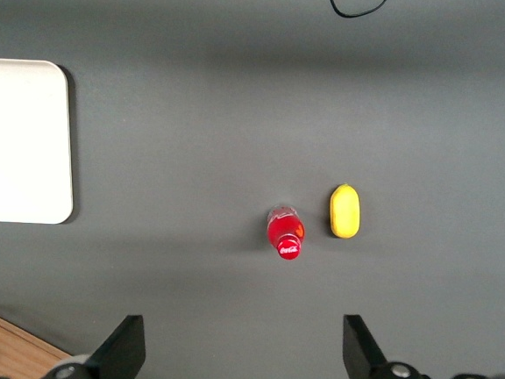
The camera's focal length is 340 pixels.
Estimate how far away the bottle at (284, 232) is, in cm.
45.0
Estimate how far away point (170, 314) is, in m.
0.608
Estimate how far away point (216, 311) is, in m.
0.607
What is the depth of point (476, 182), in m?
0.568
